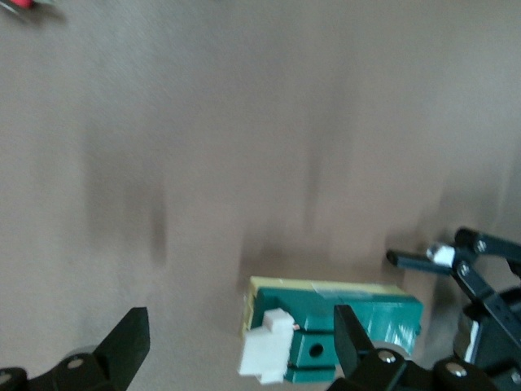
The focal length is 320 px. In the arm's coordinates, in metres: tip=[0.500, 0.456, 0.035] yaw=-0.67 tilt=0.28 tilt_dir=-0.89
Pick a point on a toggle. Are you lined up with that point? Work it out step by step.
Toggle: pixel (264, 356)
Spot straight below the gripper: (228, 279)
Error right in the picture ≈ 0.011 m
Error up in the picture ≈ -0.026 m
Picture right, in the arm's axes = (cos(yaw), sin(yaw)) = (cos(-0.67), sin(-0.67)) = (0.784, -0.621)
Picture up, in the arm's axes = (-sin(yaw), cos(yaw)) = (0.621, 0.784)
Move = error right × picture right + error up × picture up = 0.011 × (0.784, -0.621) + (-0.026) × (0.621, 0.784) = (-0.008, -0.027) m
Goal = tip + move = (0.500, 0.456) + (-0.008, -0.027) = (0.492, 0.429) m
Distance to move = √((-0.008)² + (-0.027)²) = 0.028 m
Lined up (within 0.02 m)? 0.028 ≥ 0.02, so no
